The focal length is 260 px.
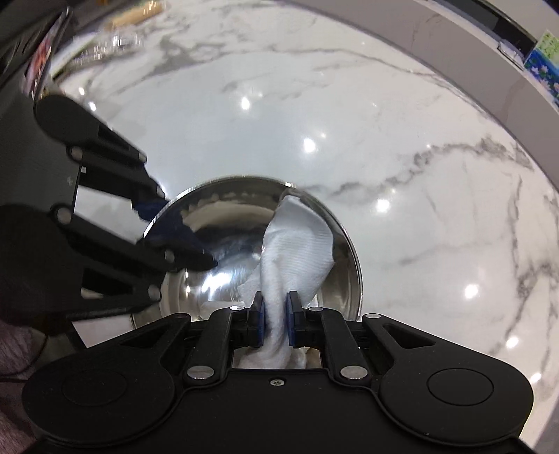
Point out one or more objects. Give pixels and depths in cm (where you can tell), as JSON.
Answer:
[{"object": "wooden stick", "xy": [135, 15]}, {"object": "white paper towel", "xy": [297, 251], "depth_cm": 14.8}, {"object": "shiny steel bowl", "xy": [231, 213], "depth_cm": 16.1}]

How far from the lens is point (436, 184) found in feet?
0.772

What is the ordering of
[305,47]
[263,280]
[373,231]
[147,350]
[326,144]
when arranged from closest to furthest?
[147,350] < [263,280] < [373,231] < [326,144] < [305,47]

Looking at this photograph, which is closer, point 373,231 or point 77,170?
point 77,170

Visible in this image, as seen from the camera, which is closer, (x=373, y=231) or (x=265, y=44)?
(x=373, y=231)

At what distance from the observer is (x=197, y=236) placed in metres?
0.160

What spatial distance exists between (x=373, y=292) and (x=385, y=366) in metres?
0.147

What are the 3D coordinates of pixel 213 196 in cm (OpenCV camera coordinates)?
(-3.7, -2.3, 15.0)

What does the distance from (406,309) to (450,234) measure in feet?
0.296

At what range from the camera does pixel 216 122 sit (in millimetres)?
258

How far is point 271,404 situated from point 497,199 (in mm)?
336

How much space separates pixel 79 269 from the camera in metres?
0.077

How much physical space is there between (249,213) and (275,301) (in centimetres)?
6.0

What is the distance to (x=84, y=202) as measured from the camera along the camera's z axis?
228 mm

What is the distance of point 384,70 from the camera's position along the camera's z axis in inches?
11.79

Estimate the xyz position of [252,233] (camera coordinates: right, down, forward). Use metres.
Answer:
(-0.016, -0.001, 0.170)

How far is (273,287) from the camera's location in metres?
0.134

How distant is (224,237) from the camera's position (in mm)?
168
